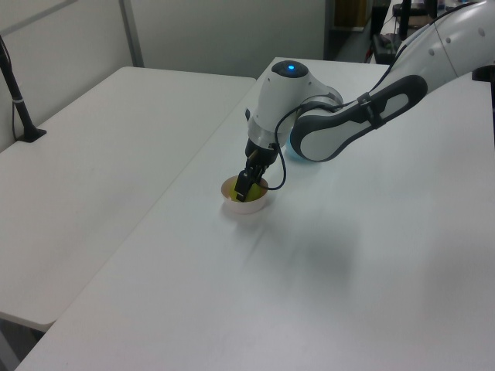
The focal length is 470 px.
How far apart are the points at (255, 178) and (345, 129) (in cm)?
28.6
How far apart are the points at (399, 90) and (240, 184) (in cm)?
40.1
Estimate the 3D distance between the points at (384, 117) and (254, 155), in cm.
30.4
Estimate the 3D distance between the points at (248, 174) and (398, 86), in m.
0.378
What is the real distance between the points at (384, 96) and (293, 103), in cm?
18.2
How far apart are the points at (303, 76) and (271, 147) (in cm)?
17.0
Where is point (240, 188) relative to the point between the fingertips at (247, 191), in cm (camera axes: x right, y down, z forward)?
-1.8, -0.8, -7.7
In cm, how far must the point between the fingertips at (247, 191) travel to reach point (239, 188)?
8.1
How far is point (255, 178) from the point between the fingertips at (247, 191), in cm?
8.4
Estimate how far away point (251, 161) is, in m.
1.044
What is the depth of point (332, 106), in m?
0.910
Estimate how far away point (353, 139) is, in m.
0.871
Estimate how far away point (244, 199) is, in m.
1.111
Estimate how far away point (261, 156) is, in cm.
102.6
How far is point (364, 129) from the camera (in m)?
0.856
